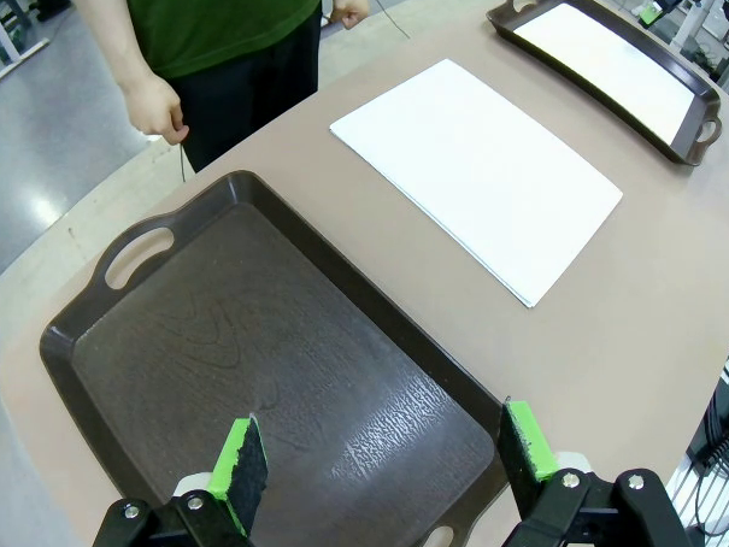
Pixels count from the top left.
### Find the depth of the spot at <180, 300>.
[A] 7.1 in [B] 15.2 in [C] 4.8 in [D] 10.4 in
[B]

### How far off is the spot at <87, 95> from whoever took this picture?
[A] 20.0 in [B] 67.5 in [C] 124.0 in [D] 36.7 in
[B]

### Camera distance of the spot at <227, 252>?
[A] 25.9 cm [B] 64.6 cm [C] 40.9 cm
[C]

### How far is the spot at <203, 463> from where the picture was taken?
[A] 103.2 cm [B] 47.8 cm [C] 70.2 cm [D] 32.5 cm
[D]

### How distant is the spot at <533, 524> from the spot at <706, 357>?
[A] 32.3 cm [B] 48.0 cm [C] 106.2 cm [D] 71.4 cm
[B]

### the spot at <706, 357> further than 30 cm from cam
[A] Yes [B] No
[A]

